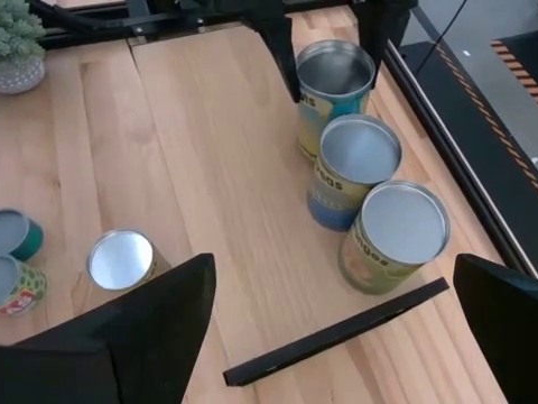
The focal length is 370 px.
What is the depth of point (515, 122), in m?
1.778
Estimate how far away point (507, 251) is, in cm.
52.4
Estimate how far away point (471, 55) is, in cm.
198.3
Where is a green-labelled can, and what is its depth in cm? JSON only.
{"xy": [7, 233], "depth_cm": 44.5}
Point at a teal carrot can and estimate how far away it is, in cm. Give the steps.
Pixel: (335, 65)
Edge pixels: (300, 100), (368, 98)
Apparent span = √((368 − 300)² + (100 − 98)²) = 68 px
Actual span ≈ 5.8 cm
Depth = focal length × actual span / apparent span = 370 × 5.8 / 68 = 31.6 cm
